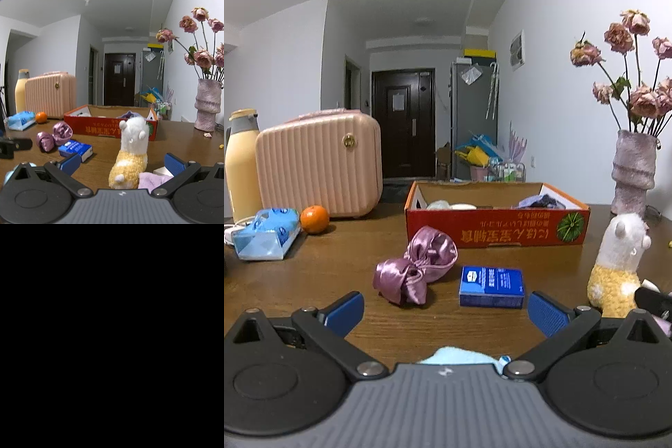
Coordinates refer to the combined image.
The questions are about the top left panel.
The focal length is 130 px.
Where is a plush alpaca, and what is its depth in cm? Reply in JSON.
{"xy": [131, 154], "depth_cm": 22.4}
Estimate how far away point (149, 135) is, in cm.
41.7
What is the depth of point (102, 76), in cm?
466.7
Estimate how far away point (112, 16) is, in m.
2.470
